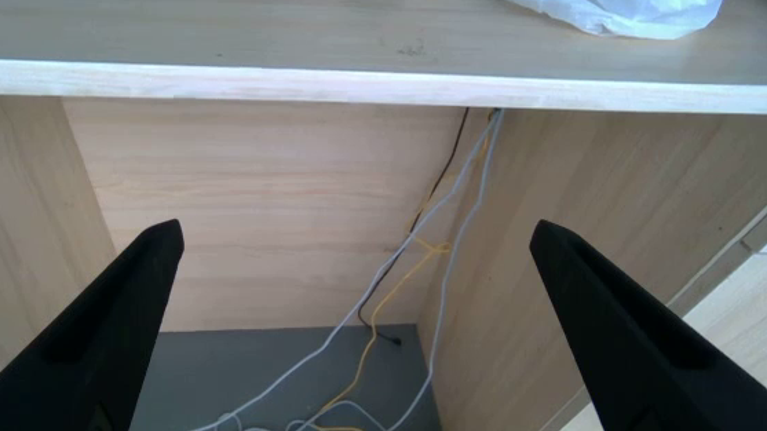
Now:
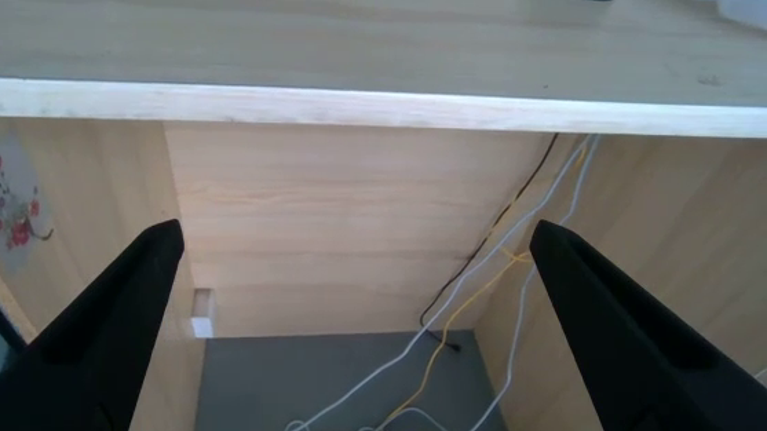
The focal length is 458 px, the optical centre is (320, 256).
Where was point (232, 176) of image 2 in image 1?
[143, 168]
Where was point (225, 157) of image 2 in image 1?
[133, 149]
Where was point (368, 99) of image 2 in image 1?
[37, 73]
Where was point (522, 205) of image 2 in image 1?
[438, 196]
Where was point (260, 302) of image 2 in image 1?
[196, 293]
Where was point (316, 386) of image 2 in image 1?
[251, 376]
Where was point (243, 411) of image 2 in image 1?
[177, 399]
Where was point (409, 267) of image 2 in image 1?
[339, 260]
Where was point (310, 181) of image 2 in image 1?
[222, 172]
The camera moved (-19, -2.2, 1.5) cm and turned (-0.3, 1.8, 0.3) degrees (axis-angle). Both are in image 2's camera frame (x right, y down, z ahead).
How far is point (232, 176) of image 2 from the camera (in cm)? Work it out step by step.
In image 1: (143, 168)
Lens distortion: small
Without the rotation = (143, 168) rotated by (0.3, -1.8, -0.3) degrees = (126, 165)
Disparity in x = 126 − 232 = -106 px
Pixels from centre = 126 − 320 = -194 px
Depth = (focal length × move right − pixels from centre × move ahead) / disparity = (458 × (-19) − (-194) × 1.5) / (-106) = (-8702 − (-291)) / (-106) = -8411 / (-106) = 79.3 cm
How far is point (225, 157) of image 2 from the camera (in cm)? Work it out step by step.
In image 1: (133, 149)
Lens distortion: small
Without the rotation = (133, 149) rotated by (0.3, -1.8, -0.3) degrees = (115, 146)
Disparity in x = 115 − 225 = -110 px
Pixels from centre = 115 − 320 = -205 px
Depth = (focal length × move right − pixels from centre × move ahead) / disparity = (458 × (-19) − (-205) × 1.5) / (-110) = (-8702 − (-307.5)) / (-110) = -8394.5 / (-110) = 76.3 cm
